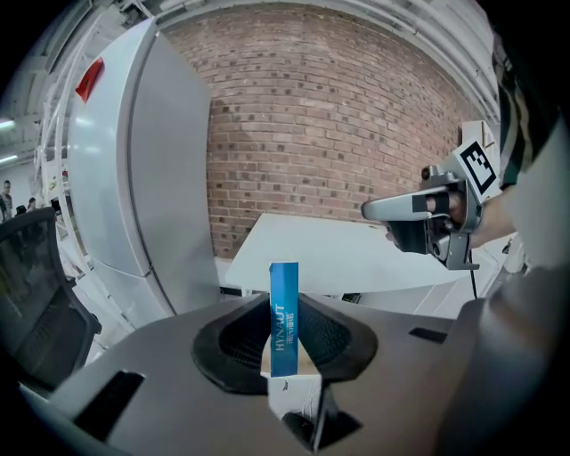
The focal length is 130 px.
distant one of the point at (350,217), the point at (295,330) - the point at (350,217)
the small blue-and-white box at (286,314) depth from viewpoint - 9 centimeters
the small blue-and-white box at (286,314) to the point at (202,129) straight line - 88 centimeters
